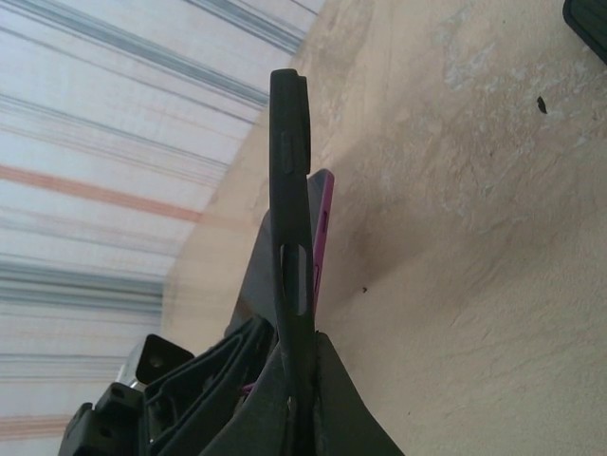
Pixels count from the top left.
what is distance of the point at [479, 310] to the camera
Use a full sentence.
The point at [479, 310] lies at roughly 0.174 metres from the camera.

Work out whether the point at [20, 390] or the point at [532, 43] is the more distant one. Use a full sentence.
In this photo, of the point at [20, 390] and the point at [532, 43], the more distant one is the point at [20, 390].

Going by depth from the camera, is the point at [313, 350] the nearer one relative to the point at [153, 308]? (yes/no)
yes

What's the distance from my viewpoint to the point at [36, 150]? Use a full sentence.
Looking through the camera, the point at [36, 150] is about 0.503 metres away.

So how far is the point at [153, 308] from the point at [479, 310]? Use a full sentence.
A straight line from the point at [153, 308] to the point at [479, 310] would be 0.791 metres long.

Roughly how far is the point at [313, 350] from the point at [36, 150] in the actual scene? Use a full sentence.
The point at [313, 350] and the point at [36, 150] sit about 0.574 metres from each other.

Depth estimate for the point at [497, 197], please. Use a full sentence.
The camera sees the point at [497, 197] at a depth of 0.177 metres.

